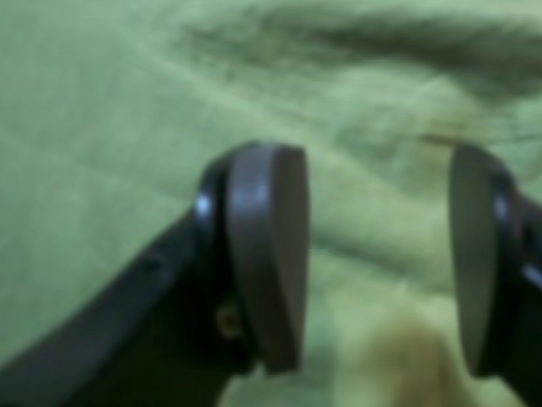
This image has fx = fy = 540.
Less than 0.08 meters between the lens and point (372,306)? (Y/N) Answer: N
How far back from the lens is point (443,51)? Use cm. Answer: about 18.0 centimeters
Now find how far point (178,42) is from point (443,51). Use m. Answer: about 0.092 meters
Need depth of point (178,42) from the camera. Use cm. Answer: about 20.2 centimeters
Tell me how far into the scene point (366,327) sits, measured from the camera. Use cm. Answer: about 16.7 centimeters
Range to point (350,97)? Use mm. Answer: about 186 millimeters
